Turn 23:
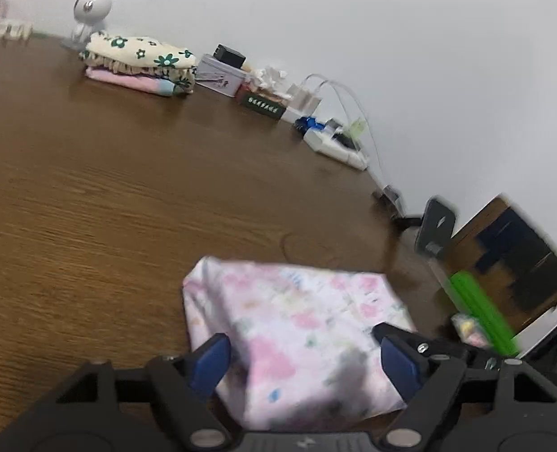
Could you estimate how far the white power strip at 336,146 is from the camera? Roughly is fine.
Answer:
70 cm
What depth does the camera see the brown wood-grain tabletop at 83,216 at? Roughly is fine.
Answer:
21 cm
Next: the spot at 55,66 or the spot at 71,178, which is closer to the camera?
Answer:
the spot at 71,178
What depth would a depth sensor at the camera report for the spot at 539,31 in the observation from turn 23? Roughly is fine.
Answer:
74 cm
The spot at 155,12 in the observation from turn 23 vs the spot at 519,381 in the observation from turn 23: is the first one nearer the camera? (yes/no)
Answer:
no
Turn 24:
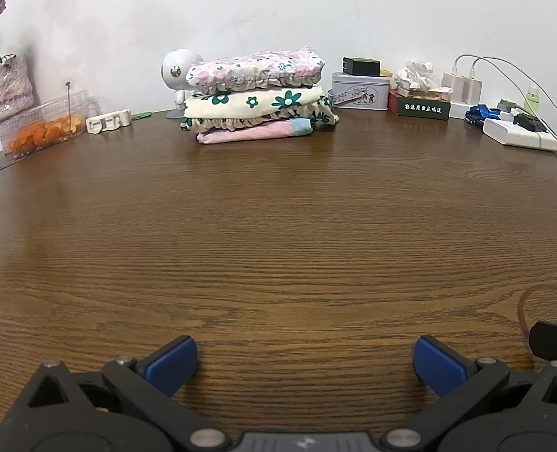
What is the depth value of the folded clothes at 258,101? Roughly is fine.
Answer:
40 cm
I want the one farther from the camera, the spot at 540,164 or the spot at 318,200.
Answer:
the spot at 540,164
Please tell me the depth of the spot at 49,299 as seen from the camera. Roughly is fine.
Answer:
19 cm
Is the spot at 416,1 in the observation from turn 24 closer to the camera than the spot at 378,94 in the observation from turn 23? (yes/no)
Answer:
yes
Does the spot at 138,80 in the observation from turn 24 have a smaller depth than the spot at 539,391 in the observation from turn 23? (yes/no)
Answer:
no
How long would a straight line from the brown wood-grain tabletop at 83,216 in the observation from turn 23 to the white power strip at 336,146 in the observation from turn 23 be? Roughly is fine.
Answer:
58 cm
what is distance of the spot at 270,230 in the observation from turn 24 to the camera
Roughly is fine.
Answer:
24 cm
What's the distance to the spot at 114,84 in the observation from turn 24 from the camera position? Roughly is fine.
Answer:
66 cm
